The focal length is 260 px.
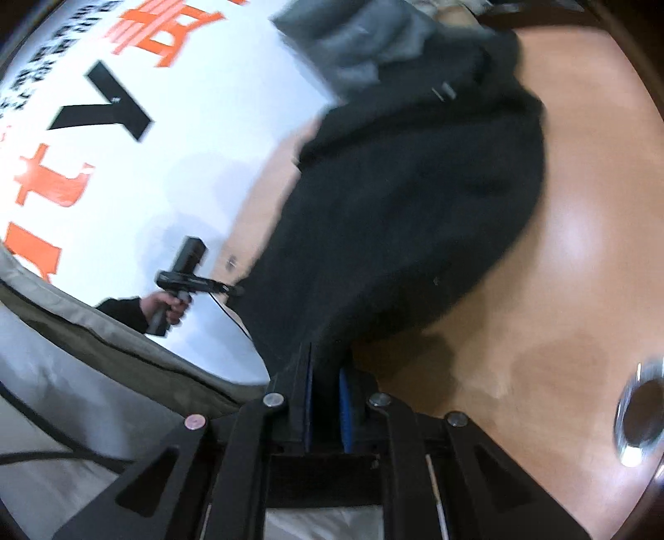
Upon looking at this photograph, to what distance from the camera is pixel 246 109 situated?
2.888 ft

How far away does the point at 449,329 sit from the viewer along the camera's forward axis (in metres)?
0.18

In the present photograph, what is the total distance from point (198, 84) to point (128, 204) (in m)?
0.58

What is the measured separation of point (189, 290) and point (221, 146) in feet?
2.47

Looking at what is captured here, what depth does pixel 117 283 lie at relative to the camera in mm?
732

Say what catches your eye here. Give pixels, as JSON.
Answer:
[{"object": "table", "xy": [581, 207]}]

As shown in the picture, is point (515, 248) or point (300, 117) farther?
point (300, 117)

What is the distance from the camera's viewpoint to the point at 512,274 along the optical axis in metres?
0.15

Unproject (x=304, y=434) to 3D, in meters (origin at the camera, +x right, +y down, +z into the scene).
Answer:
(-0.005, 0.043, 0.064)

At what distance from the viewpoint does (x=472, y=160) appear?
0.19 meters

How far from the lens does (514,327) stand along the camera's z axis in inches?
5.61

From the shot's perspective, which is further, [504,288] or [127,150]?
[127,150]

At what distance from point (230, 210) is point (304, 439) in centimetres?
102.3

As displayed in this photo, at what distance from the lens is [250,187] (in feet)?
3.21

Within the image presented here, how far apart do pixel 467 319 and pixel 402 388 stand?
78mm

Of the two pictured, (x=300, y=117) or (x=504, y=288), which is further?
(x=300, y=117)

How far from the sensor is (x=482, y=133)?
18.8 centimetres

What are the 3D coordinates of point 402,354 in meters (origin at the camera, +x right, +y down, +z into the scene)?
(0.070, 0.061, 0.210)
